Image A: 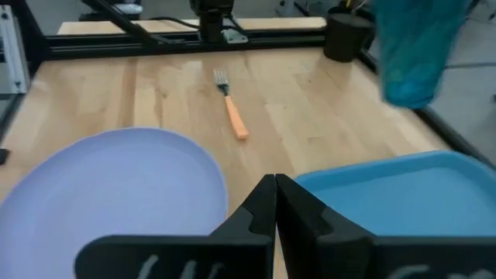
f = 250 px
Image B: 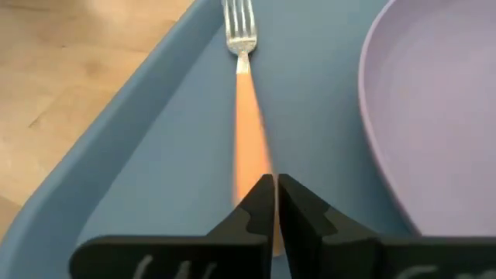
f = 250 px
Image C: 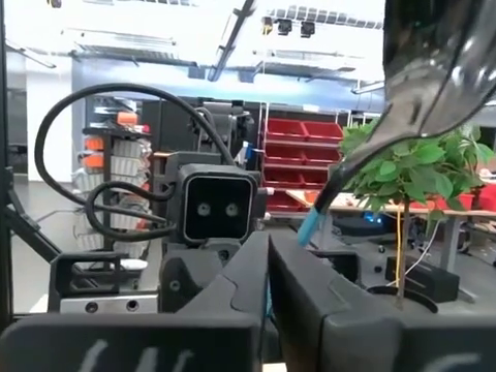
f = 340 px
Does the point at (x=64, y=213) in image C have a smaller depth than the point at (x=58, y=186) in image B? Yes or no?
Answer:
No.
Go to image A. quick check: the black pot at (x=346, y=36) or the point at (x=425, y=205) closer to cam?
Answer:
point at (x=425, y=205)
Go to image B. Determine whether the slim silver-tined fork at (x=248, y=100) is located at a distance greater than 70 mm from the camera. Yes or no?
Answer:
Yes.
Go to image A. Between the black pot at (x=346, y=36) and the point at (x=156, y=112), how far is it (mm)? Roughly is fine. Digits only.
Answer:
431
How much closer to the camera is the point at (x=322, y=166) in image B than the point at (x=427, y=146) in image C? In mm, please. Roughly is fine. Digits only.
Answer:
338
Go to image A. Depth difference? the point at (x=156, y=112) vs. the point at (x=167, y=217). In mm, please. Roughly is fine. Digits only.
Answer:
122
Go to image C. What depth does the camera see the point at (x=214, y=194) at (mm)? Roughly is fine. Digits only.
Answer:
206
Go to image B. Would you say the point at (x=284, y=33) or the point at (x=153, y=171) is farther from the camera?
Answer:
point at (x=284, y=33)
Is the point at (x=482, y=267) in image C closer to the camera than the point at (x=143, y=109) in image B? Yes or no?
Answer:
No.
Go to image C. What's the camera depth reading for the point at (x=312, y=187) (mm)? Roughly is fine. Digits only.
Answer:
4228
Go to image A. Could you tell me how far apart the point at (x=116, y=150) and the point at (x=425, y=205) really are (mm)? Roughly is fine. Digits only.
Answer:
438
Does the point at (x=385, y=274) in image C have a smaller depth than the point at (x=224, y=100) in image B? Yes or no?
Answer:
No.
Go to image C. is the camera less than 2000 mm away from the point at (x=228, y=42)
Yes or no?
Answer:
No.
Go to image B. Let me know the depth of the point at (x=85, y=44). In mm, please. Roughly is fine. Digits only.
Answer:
228
